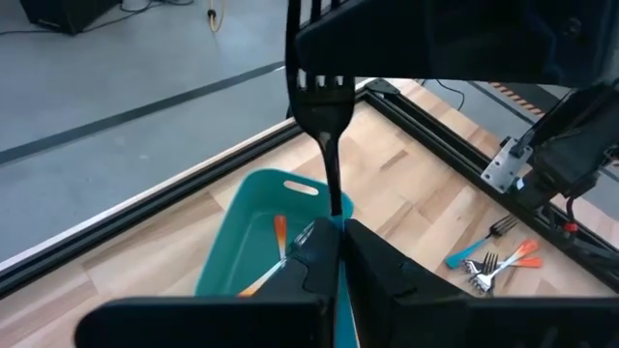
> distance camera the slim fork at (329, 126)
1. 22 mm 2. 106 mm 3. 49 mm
2
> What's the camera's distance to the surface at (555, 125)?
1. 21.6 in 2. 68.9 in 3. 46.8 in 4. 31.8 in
1
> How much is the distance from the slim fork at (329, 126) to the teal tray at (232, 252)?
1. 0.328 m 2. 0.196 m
1
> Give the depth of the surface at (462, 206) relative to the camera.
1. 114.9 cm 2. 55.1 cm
2
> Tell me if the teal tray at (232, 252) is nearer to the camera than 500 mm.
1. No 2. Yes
2
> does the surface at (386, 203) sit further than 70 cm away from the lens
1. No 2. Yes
1
